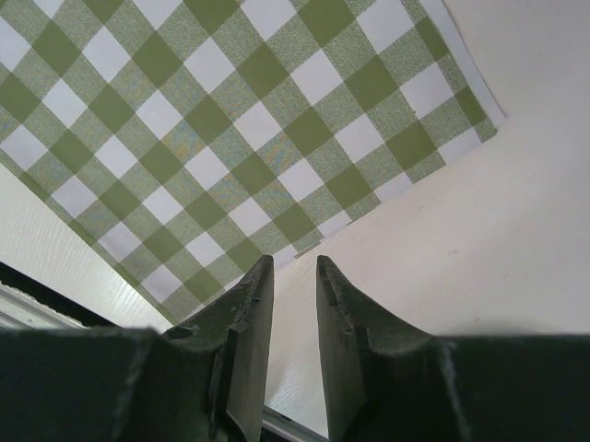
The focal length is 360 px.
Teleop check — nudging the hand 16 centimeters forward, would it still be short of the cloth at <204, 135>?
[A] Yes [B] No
B
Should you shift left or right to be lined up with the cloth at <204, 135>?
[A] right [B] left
B
